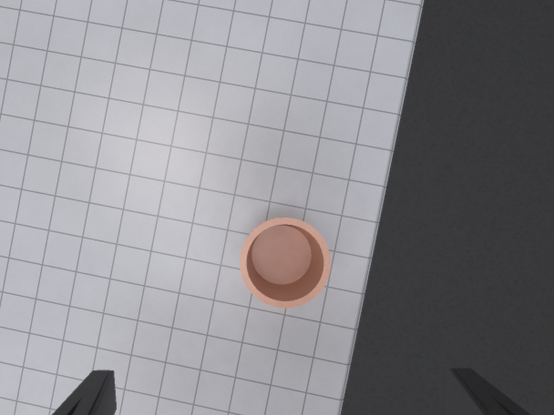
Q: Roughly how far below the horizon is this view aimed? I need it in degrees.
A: About 88°.
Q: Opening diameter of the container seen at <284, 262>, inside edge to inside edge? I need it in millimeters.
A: About 28 millimetres.
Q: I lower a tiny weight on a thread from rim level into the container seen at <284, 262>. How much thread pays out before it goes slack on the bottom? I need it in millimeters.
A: About 30 millimetres.
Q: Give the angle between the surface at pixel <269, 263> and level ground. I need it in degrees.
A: About 0°.
